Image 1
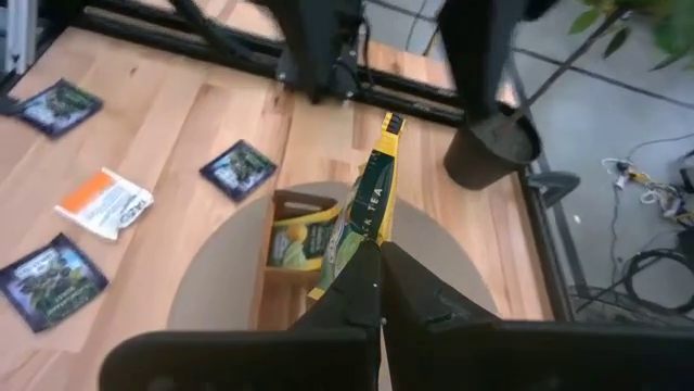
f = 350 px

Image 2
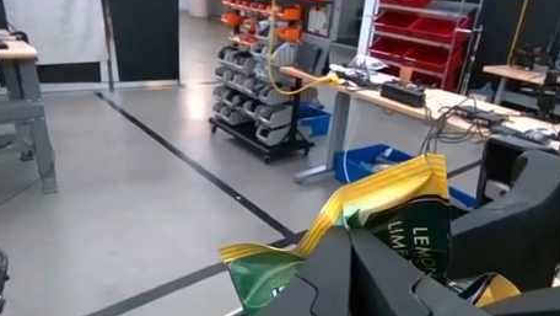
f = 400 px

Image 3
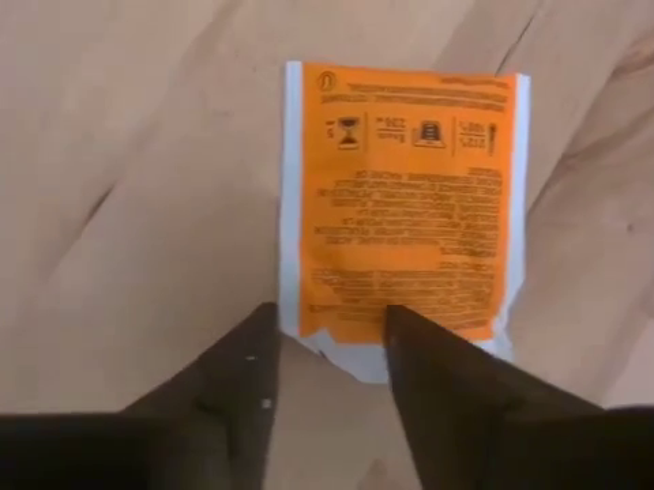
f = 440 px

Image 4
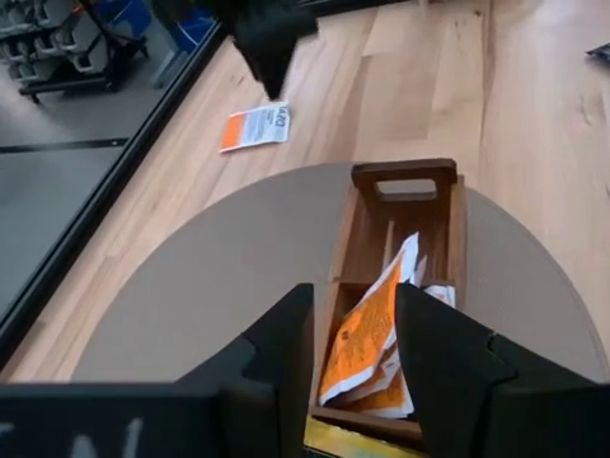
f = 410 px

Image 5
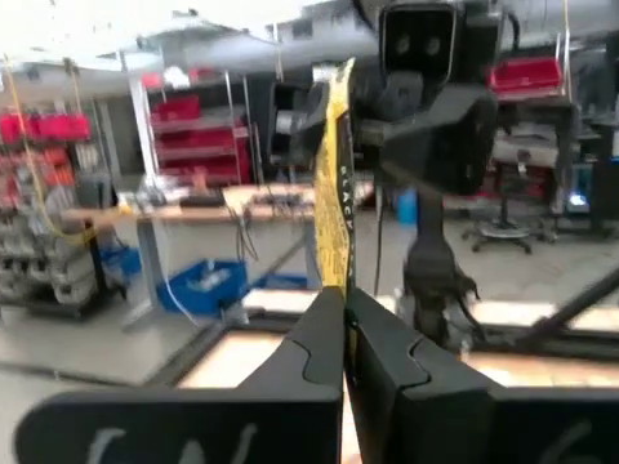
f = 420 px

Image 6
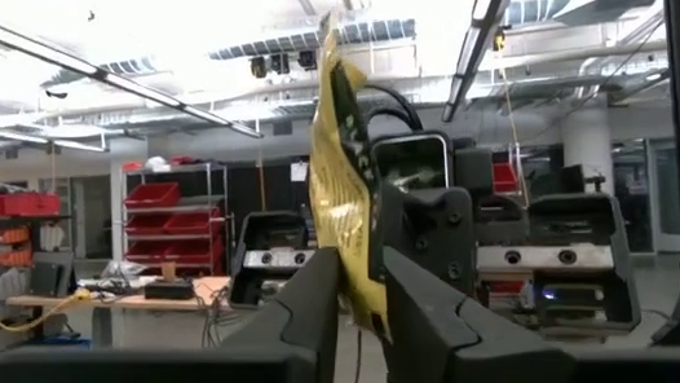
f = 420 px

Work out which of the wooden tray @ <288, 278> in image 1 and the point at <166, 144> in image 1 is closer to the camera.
The wooden tray @ <288, 278> in image 1
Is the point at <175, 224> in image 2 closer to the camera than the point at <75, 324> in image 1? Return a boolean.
False
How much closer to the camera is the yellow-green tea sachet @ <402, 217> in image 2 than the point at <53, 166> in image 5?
2524 mm
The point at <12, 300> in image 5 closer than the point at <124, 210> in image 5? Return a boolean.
False
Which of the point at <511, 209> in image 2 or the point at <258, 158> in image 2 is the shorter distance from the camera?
The point at <511, 209> in image 2
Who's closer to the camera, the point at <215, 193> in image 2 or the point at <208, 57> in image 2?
The point at <215, 193> in image 2
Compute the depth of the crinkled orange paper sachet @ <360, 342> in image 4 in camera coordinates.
Roughly 204 mm
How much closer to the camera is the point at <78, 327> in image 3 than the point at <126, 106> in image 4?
2506 mm
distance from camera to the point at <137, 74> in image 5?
Roughly 4932 mm
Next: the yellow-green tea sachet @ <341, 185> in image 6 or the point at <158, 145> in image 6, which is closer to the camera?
The yellow-green tea sachet @ <341, 185> in image 6
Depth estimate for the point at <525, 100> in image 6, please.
Roughly 4756 mm
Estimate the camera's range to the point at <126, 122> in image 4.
Roughly 2460 mm
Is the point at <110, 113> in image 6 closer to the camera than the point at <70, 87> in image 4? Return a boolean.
False
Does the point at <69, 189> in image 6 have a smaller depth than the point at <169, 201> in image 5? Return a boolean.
False
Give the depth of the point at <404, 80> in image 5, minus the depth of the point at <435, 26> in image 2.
-4219 mm
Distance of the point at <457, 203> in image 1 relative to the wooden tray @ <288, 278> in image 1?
Roughly 287 mm
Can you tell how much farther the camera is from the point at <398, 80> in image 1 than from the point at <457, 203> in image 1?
Roughly 87 mm
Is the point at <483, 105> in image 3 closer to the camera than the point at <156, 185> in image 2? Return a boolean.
True
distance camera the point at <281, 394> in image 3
Roughly 106 mm
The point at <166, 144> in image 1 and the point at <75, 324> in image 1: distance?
Roughly 221 mm
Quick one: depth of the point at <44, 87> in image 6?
Roughly 4149 mm
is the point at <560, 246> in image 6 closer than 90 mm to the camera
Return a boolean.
False
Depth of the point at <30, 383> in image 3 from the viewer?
Roughly 91 mm
